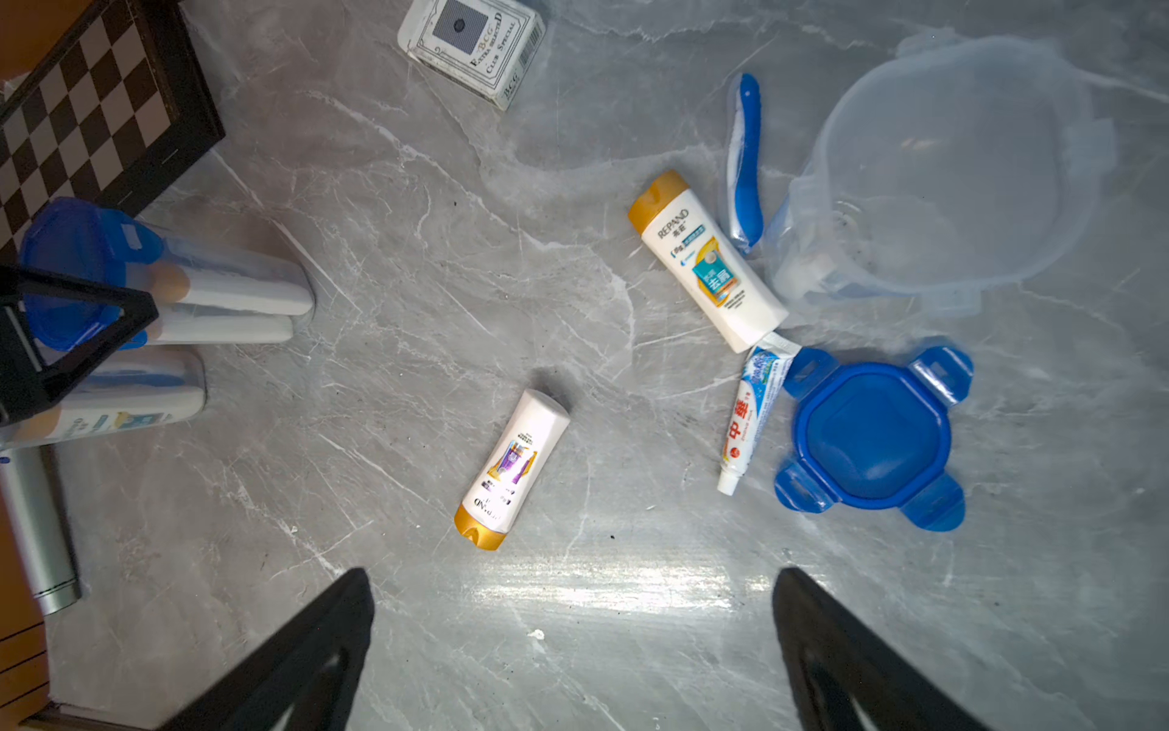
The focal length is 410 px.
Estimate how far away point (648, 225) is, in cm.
28.3
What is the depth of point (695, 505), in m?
0.295
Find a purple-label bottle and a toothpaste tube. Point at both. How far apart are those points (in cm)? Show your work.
Purple-label bottle: pixel (512, 468), depth ≈ 30.2 cm
Toothpaste tube: pixel (752, 418), depth ≈ 26.9 cm
Offset in the image plane ≈ 16.8 cm
Depth offset = 30.2 - 26.9 = 3.3 cm
Total distance = sqrt(offset in the image plane^2 + depth offset^2) = sqrt(16.8^2 + 3.3^2) = 17.1 cm
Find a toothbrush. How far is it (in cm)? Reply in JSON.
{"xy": [743, 163], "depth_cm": 27.5}
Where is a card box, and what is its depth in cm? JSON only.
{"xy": [470, 47], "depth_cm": 31.7}
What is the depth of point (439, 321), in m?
0.347
